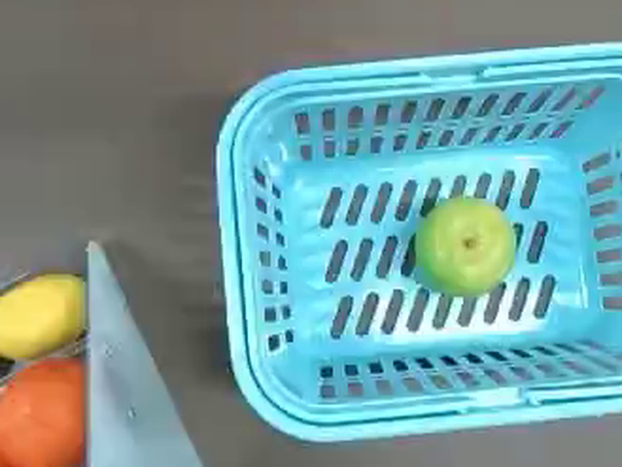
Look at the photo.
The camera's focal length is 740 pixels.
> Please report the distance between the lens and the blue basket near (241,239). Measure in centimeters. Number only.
46.2
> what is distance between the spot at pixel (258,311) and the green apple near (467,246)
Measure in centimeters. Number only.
18.7
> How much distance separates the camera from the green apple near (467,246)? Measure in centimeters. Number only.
57.1
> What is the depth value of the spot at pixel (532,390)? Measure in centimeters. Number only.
46.0
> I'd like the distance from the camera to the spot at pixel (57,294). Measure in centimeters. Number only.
58.5
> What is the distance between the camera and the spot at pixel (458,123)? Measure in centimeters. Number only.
56.0
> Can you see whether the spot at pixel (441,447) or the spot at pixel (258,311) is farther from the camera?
spot at pixel (441,447)
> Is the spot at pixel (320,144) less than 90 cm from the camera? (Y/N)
Y.
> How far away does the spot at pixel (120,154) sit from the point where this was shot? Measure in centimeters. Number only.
65.0
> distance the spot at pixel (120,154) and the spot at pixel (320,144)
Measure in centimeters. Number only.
19.0
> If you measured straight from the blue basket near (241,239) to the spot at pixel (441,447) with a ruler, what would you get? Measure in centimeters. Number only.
28.3
